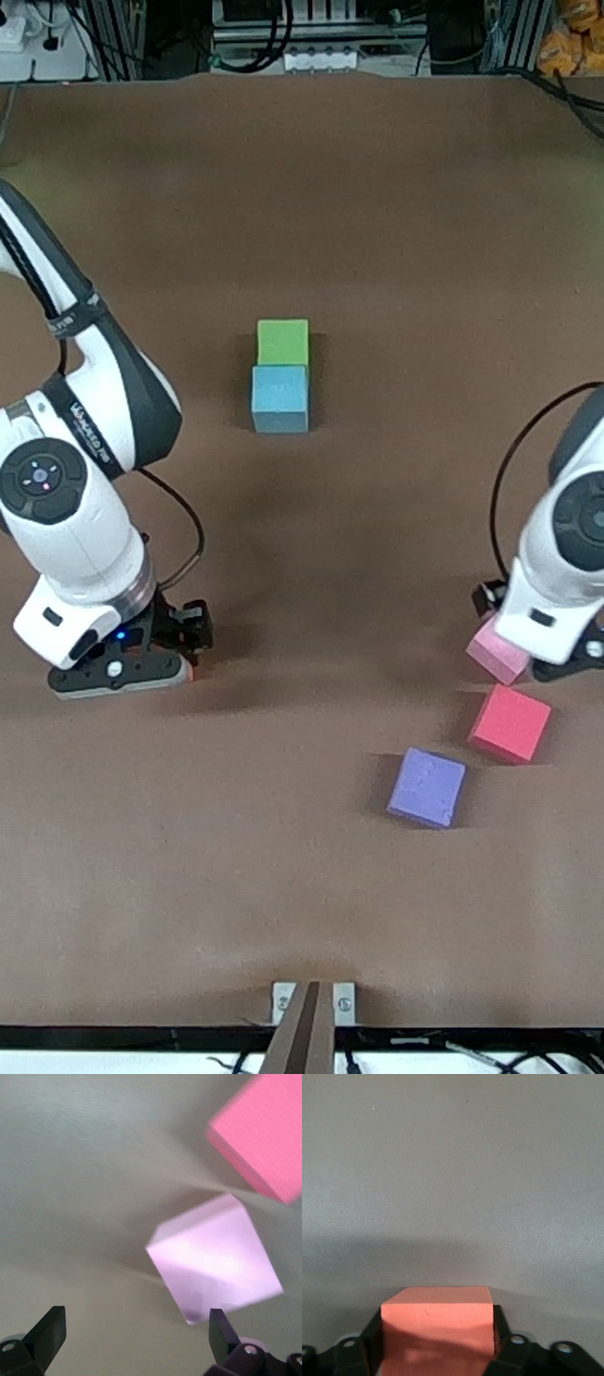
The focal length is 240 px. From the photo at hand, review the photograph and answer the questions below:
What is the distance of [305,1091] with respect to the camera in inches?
8.34

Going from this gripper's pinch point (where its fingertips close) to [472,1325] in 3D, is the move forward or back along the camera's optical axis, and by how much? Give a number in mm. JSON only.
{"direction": "back", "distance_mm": 33}

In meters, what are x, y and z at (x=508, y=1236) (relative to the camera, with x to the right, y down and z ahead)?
(0.043, 0.009, 0.188)

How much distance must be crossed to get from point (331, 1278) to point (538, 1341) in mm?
170

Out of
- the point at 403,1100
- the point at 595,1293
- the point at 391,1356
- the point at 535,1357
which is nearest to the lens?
the point at 535,1357

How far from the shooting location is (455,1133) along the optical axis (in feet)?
0.65

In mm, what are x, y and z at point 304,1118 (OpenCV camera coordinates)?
(-128, -92, 210)

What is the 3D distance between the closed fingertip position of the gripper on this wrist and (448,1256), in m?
0.04

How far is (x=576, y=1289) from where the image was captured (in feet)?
0.59

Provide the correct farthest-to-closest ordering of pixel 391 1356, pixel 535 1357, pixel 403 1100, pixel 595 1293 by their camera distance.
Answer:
pixel 403 1100
pixel 595 1293
pixel 391 1356
pixel 535 1357

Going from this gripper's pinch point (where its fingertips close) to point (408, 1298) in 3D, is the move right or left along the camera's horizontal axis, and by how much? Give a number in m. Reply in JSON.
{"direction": "left", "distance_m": 0.019}

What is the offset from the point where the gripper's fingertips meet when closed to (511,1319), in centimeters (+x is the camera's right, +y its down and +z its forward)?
(5.3, 1.2, 2.0)

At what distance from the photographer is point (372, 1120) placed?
0.20m

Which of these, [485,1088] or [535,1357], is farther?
[485,1088]

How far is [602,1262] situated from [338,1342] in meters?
0.18

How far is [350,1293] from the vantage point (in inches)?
7.70

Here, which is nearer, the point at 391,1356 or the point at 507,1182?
the point at 391,1356

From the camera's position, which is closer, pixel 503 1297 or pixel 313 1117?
pixel 503 1297

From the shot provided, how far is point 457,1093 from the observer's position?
200mm

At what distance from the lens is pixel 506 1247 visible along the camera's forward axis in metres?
0.19

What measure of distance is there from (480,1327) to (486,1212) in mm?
89

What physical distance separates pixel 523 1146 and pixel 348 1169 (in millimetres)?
144

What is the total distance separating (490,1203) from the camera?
19.1cm

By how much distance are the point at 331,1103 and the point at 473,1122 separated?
12.3 cm

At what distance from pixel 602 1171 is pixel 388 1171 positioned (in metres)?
0.17

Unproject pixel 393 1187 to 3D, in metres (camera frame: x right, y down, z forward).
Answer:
(-0.048, -0.030, 0.199)

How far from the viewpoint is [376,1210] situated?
7.82 inches
